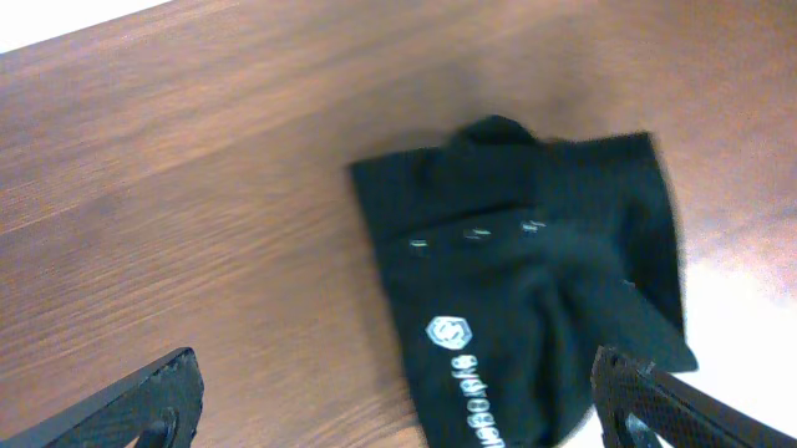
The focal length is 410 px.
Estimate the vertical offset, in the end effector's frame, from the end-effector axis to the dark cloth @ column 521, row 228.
53 mm down

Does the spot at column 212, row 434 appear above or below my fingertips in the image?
Below

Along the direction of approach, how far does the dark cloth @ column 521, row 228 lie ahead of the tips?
179 mm

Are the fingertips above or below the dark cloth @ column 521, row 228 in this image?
Below

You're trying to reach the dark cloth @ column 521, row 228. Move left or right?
Right

